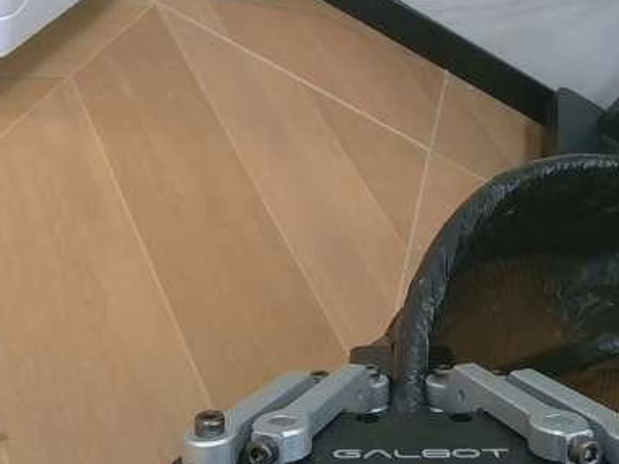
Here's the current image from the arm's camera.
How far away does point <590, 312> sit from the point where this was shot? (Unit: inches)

Roughly 11 inches

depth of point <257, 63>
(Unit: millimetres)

Roughly 819 millimetres

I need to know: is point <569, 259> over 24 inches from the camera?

No

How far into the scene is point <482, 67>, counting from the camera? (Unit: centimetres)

Roughly 99 centimetres

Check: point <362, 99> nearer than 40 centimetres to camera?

No

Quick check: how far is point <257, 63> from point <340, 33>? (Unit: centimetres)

Roughly 19 centimetres

